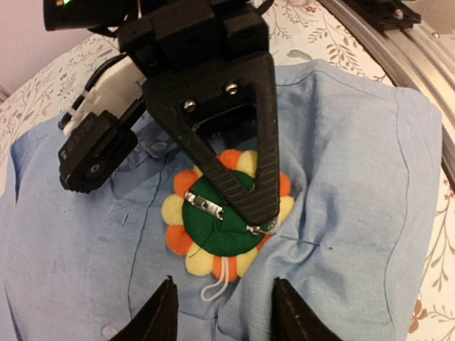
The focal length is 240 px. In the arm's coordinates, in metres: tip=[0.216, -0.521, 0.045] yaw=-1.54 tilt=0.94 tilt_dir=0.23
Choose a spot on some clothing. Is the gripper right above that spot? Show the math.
Clothing: at (86, 258)
Going straight down, the gripper lands at: (235, 288)
Gap right in the image ~ -0.118 m
Gap up in the image ~ 0.013 m
Image right, in the arm's axes = (cos(yaw), sin(yaw)) = (cos(-1.54), sin(-1.54)) = (0.031, -1.000)
Image up, in the arm's axes = (-sin(yaw), cos(yaw)) = (1.000, 0.031)
Move = gap right * image right + gap up * image up = -0.118 * (0.031, -1.000) + 0.013 * (1.000, 0.031) = (0.009, 0.118) m
Goal = tip + move = (0.216, -0.521) + (0.009, 0.118) = (0.225, -0.403) m
Distance to move = sqrt(0.009**2 + 0.118**2) = 0.118 m
Lined up (within 0.02 m)? 0.118 >= 0.02, so no
